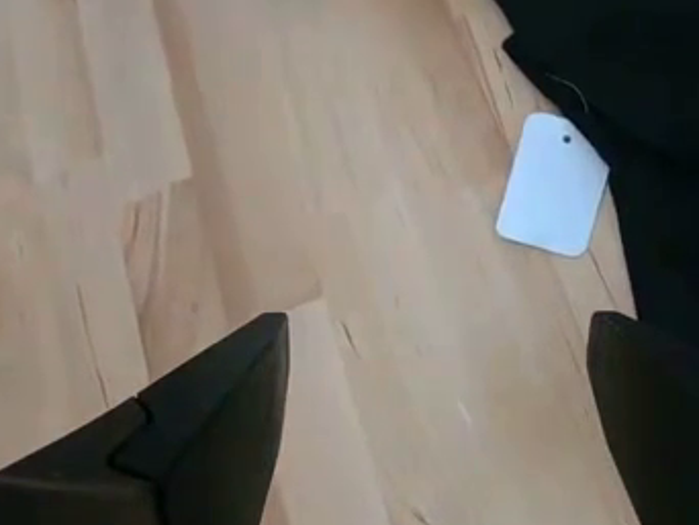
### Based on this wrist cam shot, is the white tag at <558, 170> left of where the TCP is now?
No.

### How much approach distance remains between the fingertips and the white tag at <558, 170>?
Approximately 15.3 cm.

